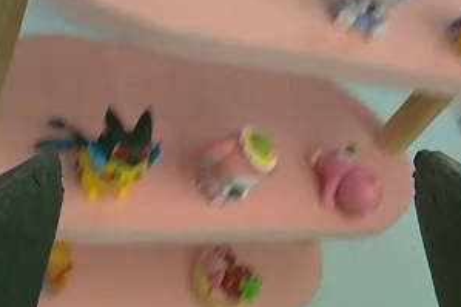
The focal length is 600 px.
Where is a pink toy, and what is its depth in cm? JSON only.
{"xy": [349, 184], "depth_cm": 45.7}
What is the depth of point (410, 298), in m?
0.69
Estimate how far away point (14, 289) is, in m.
0.12
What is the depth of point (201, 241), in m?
0.41
